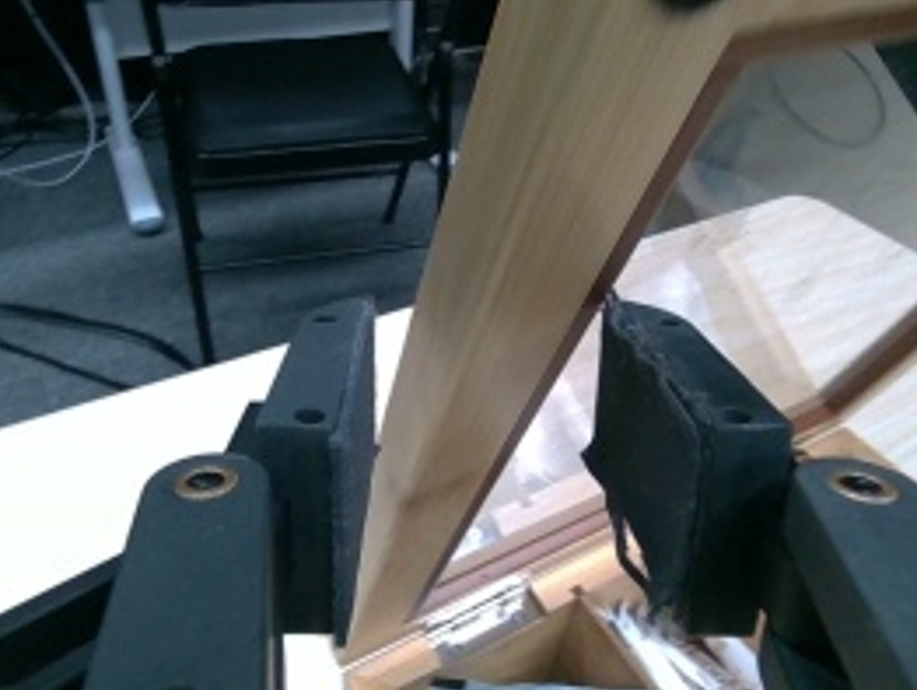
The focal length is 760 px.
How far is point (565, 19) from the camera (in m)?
0.066
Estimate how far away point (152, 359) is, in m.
1.353
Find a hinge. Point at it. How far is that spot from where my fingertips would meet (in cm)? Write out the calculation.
Where the fingertips would meet: at (491, 376), depth ≈ 11.4 cm
Hinge: at (495, 611), depth ≈ 24.3 cm
Ahead = object depth − fingertip depth = 24.3 − 11.4 = 12.9 cm
Right of the fingertips ≈ 1.2 cm
Down from the fingertips ≈ 8.4 cm
Straight-line distance = √(ahead² + right² + down²) = √(12.9² + 1.2² + 8.4²) = 15.4 cm
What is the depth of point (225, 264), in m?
1.575
